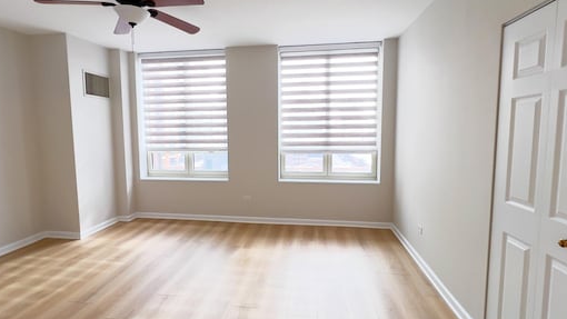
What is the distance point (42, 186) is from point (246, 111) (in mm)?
2918

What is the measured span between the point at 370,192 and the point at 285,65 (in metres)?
2.28

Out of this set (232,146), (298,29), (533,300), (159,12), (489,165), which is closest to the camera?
(533,300)

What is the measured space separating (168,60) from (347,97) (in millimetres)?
2872

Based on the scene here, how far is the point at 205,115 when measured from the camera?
445 cm

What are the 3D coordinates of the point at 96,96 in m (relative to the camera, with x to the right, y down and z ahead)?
(-2.70, -0.91, 3.97)

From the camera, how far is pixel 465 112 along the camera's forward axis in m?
2.16

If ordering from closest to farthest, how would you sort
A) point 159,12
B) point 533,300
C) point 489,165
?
point 533,300, point 489,165, point 159,12

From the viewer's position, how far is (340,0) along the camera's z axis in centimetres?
266

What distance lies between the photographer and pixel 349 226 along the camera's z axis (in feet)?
14.0

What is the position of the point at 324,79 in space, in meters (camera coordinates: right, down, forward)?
(0.59, -1.18, 4.19)

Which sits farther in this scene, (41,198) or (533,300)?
(41,198)

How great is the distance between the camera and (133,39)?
372cm

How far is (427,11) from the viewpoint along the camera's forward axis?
285 centimetres

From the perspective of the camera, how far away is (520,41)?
1637mm

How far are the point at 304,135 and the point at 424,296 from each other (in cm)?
255

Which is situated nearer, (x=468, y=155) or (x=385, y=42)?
(x=468, y=155)

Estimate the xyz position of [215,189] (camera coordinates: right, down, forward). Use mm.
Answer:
(-1088, 469, 4454)

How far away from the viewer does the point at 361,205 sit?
4.21 meters

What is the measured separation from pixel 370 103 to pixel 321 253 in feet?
7.29

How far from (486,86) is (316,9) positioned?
1.72 meters

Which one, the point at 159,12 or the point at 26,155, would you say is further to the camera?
the point at 26,155

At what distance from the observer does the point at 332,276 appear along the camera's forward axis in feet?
9.36
